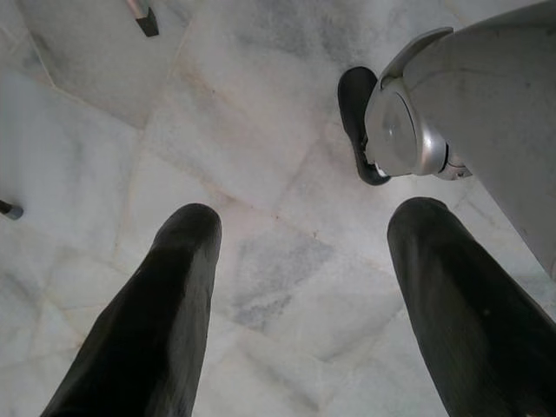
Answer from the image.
Question: Is the spot at pixel (233,342) nearer the camera than the spot at pixel (348,218) is? Return JSON.
Answer: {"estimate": false}

Question: How far from the spot at pixel (392,231) is the spot at pixel (477,207)? (in mm) Return JSON.
Answer: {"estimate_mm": 581}

Question: Tell me which of the spot at pixel (129,68) and the spot at pixel (266,404) is more distant from the lens. Return JSON.
Answer: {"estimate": "spot at pixel (266,404)"}

Question: Which sits further from the lens, the spot at pixel (477,207) or the spot at pixel (392,231)? Return JSON.
Answer: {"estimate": "spot at pixel (477,207)"}

